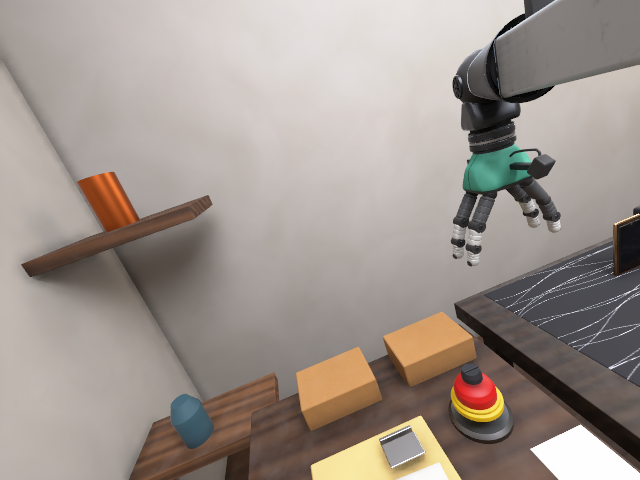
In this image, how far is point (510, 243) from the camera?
1503 mm

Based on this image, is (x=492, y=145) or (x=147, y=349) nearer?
(x=492, y=145)

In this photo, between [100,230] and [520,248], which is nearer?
[100,230]

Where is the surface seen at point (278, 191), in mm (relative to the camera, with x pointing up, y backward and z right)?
(206, -1216, -176)

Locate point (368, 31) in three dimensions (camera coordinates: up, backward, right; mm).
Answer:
(820, -1128, 191)

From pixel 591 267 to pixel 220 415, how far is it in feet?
3.83

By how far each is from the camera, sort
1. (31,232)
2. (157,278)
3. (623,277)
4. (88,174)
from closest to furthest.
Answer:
1. (623,277)
2. (31,232)
3. (88,174)
4. (157,278)

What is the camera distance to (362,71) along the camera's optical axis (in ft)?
3.81

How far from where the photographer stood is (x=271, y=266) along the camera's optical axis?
129.2 centimetres

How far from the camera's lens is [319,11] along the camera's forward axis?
1.08 meters

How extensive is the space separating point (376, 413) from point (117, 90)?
1.29 meters

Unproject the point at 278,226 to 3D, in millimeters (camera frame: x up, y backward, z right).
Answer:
(59, -1253, -181)

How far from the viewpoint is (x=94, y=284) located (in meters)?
0.98

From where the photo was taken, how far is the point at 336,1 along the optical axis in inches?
42.59

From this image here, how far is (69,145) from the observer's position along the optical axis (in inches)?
40.87

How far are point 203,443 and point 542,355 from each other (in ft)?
3.03

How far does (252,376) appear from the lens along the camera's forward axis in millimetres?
1414

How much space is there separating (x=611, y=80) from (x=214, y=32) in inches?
71.39

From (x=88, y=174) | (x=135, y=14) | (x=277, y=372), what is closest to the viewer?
(x=135, y=14)

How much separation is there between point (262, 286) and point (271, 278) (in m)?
0.06

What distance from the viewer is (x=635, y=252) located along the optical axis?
0.68 m

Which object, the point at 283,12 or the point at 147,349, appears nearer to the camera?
the point at 283,12

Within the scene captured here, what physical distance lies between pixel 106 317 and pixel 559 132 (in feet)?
6.86
